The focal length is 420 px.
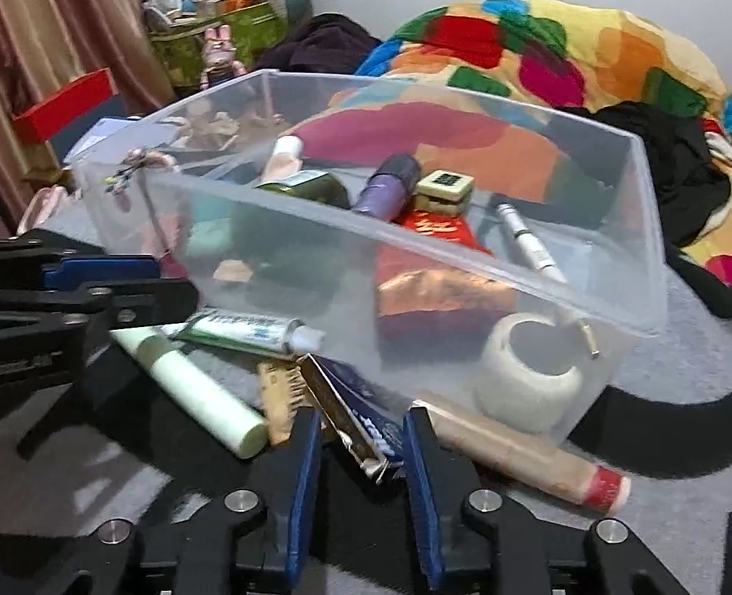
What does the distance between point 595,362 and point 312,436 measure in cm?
7.6

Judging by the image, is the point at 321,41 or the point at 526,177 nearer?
the point at 526,177

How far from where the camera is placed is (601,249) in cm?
20.6

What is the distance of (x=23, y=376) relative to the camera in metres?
0.081

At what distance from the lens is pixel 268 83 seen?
0.274 m

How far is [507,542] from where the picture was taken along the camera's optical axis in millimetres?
62

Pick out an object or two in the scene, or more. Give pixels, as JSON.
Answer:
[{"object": "bed", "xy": [705, 547]}]

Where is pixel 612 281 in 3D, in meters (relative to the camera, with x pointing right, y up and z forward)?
(0.099, 0.007, 0.148)

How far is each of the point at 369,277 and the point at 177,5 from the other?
6.752 ft

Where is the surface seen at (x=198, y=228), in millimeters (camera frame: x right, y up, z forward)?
(-65, 27, 153)

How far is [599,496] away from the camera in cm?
11.0

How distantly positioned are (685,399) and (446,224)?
15.5cm

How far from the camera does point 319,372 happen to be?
140 mm

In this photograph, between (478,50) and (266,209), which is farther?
(478,50)

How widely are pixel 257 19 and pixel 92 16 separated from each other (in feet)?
2.410

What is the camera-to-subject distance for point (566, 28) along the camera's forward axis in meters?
0.621

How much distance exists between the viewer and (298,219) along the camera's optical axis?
122mm

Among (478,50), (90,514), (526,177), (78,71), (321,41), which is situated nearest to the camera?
(90,514)
